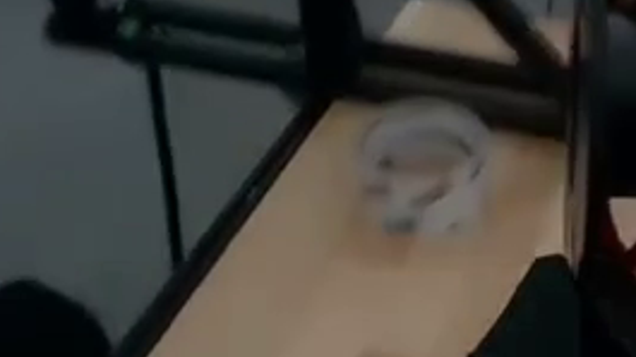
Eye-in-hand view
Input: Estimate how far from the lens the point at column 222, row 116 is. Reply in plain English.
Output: 188.3 cm, roughly.
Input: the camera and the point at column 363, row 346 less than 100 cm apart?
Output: yes
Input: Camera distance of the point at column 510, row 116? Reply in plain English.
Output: It's 61.2 cm away.
